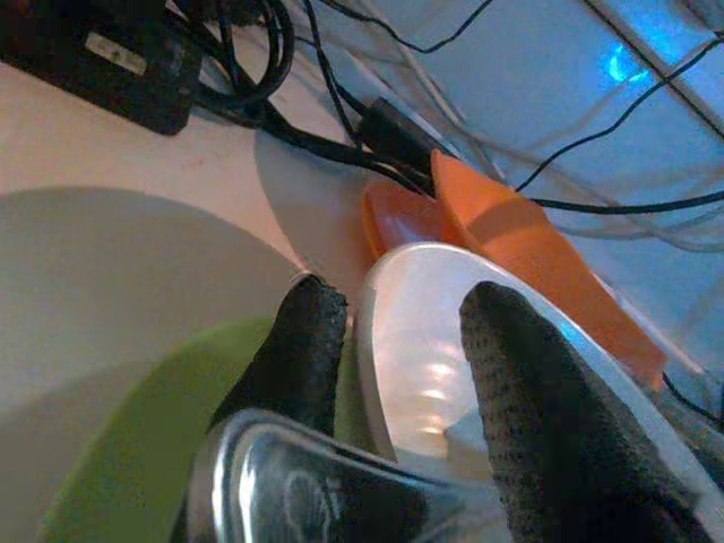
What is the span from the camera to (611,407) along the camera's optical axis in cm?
6.5

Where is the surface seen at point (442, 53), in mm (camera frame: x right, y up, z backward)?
(70, 199, -410)

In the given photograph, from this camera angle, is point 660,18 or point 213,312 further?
point 660,18

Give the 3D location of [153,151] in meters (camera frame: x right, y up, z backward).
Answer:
(-0.101, 0.060, -0.219)

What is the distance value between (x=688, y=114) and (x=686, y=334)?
0.767ft

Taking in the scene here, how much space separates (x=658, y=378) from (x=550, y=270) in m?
0.102

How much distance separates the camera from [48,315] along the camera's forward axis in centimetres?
14.0

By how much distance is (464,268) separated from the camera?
16.8cm

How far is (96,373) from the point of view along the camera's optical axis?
0.450 feet

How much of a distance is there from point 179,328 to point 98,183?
74mm

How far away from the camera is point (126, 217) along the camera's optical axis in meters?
0.184

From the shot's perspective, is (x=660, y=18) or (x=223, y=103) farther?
(x=660, y=18)

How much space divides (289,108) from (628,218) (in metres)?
0.332

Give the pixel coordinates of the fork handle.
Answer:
[260,476]

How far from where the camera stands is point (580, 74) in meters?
0.388

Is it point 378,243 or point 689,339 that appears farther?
point 689,339

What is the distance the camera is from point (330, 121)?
0.372 meters

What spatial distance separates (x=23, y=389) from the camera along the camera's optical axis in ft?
0.407
